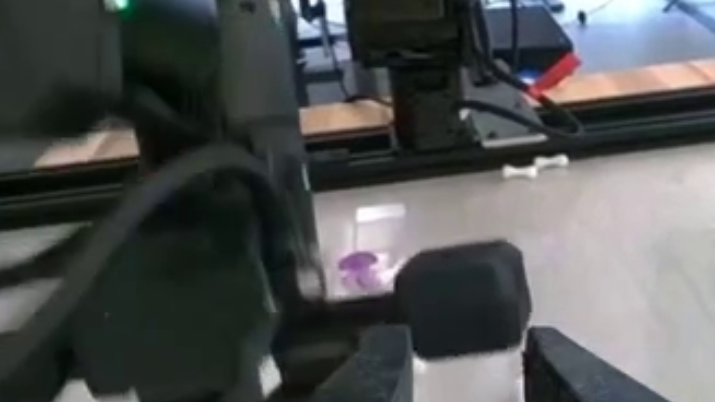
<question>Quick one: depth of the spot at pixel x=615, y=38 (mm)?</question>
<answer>About 3361 mm</answer>
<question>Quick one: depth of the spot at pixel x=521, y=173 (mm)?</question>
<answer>About 511 mm</answer>
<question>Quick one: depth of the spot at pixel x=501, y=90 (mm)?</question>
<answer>About 580 mm</answer>
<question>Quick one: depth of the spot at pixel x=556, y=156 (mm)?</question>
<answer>About 521 mm</answer>
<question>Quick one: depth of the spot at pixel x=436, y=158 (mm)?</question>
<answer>About 524 mm</answer>
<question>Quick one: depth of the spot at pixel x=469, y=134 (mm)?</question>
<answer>About 530 mm</answer>
